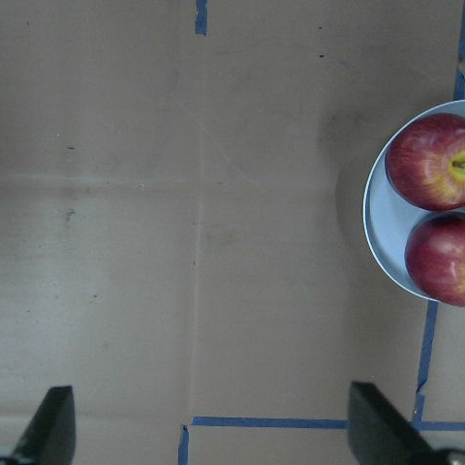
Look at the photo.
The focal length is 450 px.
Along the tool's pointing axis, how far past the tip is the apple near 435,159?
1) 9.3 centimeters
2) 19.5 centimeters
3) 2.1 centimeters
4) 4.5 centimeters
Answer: 2
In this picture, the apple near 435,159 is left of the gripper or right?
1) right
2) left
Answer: 1
